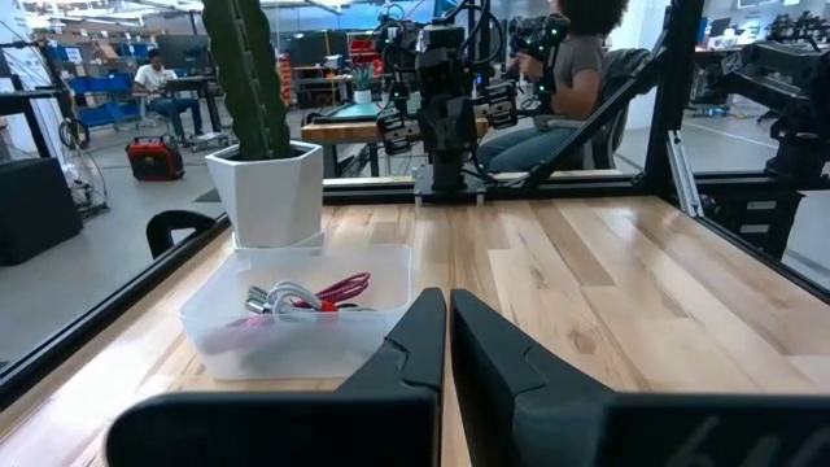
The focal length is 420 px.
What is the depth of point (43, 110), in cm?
339.7
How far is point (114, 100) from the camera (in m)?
4.499
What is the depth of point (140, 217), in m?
3.277
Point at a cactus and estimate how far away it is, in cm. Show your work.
Pixel: (243, 52)
Endpoints: (220, 85), (275, 71)
Span in pixels = √((275 - 220)² + (85 - 71)²) = 57 px
True span ≈ 6.8 cm
Distance = focal length · true span / span in pixels = 420 · 6.8 / 57 = 50.1 cm
